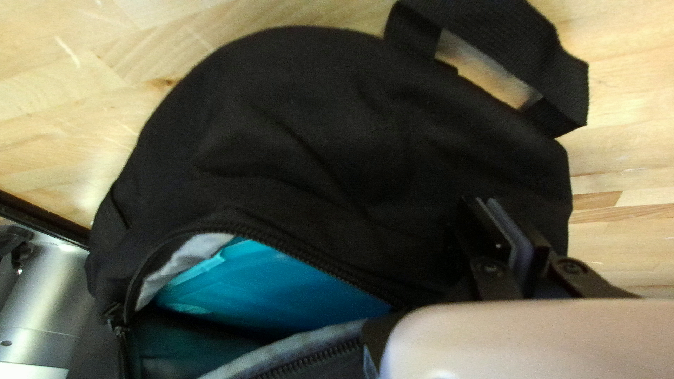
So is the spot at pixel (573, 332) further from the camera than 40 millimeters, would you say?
yes
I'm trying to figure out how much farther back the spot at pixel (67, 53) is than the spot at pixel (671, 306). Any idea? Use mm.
134 millimeters
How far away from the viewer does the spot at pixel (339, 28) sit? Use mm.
169 millimeters
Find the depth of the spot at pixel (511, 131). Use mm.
194 millimeters
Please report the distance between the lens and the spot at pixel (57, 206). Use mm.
418 millimeters
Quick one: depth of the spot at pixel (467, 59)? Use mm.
192 millimeters
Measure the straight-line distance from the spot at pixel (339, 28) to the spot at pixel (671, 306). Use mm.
152 millimeters
